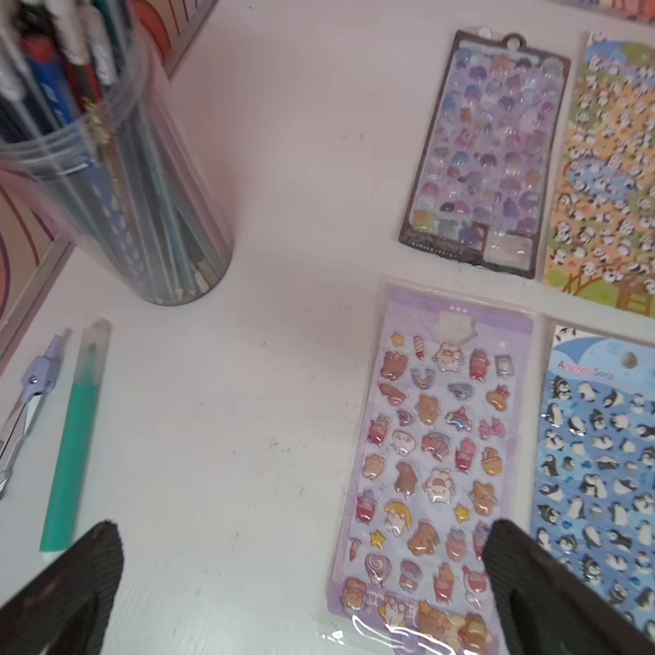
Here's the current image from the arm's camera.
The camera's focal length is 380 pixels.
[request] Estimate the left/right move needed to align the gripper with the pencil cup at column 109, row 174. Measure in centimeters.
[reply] left: 8.0 cm
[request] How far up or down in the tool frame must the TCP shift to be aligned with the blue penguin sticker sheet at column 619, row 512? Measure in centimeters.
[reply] down: 10.1 cm
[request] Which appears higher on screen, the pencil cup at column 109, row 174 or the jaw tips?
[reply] the pencil cup at column 109, row 174
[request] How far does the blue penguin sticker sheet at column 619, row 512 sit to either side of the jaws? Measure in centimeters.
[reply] right: 18.9 cm
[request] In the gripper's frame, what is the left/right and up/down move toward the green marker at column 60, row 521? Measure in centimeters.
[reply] left: 14.8 cm, down: 11.5 cm
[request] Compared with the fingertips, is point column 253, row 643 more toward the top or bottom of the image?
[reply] bottom
